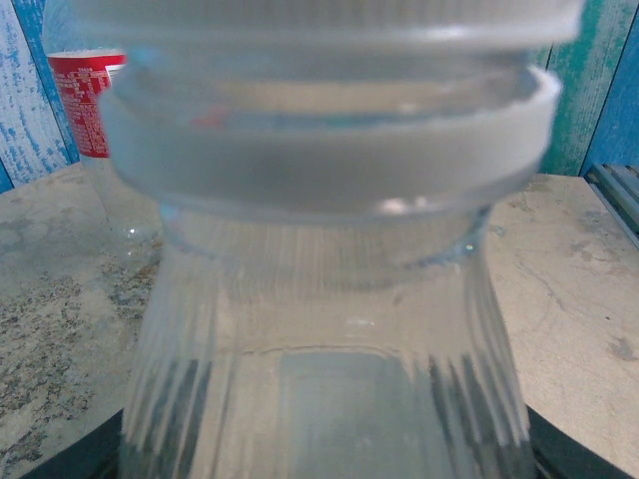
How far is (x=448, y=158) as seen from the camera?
15.93 inches

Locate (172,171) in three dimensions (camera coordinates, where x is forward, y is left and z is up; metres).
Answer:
(0.337, 0.129, 0.060)

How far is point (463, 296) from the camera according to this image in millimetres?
304

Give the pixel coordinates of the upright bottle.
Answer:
[319,329]

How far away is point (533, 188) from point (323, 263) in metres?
0.32

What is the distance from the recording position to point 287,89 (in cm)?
34.5

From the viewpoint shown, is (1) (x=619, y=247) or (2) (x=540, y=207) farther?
(2) (x=540, y=207)

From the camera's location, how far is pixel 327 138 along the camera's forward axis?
0.34 metres

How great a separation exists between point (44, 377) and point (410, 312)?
0.797 feet

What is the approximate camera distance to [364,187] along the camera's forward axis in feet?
1.19

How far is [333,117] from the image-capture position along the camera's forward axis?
0.35 metres

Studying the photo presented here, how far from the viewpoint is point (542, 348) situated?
255mm

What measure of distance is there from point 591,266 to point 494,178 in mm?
171

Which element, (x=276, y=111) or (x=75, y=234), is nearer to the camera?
(x=276, y=111)

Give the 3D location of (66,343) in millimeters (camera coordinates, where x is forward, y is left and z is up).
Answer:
(263, 174, -71)

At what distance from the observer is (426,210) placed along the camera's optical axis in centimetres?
39.2

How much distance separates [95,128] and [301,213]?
0.557 feet

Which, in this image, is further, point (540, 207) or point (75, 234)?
point (540, 207)
